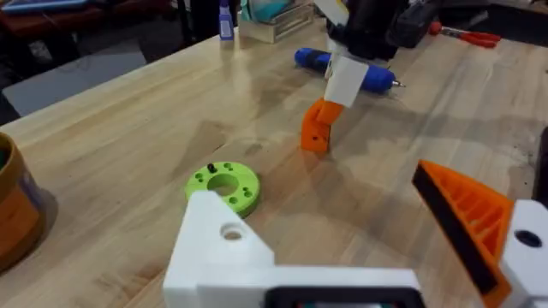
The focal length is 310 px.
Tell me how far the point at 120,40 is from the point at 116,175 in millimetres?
1522

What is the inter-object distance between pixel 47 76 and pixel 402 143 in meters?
1.516

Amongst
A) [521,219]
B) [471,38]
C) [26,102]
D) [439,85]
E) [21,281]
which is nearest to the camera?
[521,219]

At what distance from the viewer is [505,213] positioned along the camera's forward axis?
0.382 ft

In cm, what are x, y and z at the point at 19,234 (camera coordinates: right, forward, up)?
(-25.0, 30.9, -7.7)

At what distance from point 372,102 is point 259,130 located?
218 mm

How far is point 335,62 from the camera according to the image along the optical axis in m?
0.349

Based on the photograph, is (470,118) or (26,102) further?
(26,102)

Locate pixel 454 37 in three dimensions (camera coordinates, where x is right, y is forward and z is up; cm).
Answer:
(46.4, 79.2, 30.5)

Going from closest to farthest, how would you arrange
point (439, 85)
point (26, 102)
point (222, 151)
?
point (222, 151)
point (439, 85)
point (26, 102)

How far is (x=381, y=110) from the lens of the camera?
21.15 inches

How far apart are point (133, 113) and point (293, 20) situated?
0.481 metres

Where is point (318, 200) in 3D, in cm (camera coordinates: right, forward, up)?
(5.8, 38.6, -5.4)

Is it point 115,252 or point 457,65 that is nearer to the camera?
point 115,252

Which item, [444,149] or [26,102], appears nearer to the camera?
[444,149]

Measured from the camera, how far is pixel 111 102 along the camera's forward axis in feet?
1.832

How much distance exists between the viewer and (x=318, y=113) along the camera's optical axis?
1.355 feet

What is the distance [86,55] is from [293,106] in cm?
157.4

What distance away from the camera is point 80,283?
306 millimetres

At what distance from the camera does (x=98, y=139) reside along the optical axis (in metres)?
0.479

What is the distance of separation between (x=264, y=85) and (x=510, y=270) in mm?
542

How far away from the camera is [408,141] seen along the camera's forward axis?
47.4 centimetres

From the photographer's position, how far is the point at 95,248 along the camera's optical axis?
0.336 meters
